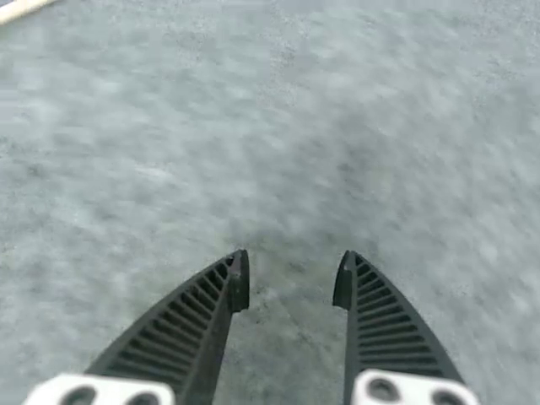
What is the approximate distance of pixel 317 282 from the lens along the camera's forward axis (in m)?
0.156

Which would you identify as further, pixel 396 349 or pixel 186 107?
pixel 186 107

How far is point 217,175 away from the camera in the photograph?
0.168 meters

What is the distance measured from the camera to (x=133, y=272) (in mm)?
149

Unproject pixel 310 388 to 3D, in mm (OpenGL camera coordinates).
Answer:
(16, -69, -141)

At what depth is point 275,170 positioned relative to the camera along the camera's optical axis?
0.172m

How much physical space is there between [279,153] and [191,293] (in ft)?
0.287

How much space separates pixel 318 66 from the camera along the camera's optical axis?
0.198 m

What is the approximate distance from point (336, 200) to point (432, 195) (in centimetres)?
4.6

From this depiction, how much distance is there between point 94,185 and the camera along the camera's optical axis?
6.30 inches

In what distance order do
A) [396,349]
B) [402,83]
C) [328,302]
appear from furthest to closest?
1. [402,83]
2. [328,302]
3. [396,349]

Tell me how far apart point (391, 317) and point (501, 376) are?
0.090 m

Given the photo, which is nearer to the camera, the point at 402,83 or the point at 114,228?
the point at 114,228

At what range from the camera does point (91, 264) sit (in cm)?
14.8

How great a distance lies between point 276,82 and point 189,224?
3.32 inches

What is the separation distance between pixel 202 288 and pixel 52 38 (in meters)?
0.153

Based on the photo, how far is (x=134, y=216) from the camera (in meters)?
0.157

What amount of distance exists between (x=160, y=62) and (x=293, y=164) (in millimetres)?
83

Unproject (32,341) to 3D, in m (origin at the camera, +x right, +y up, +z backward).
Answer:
(-0.083, -0.050, -0.135)

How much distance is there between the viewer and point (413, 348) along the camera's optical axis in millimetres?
87

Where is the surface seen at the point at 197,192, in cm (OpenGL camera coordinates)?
(-3.0, 0.3, -16.4)

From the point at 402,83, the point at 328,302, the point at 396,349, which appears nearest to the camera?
the point at 396,349
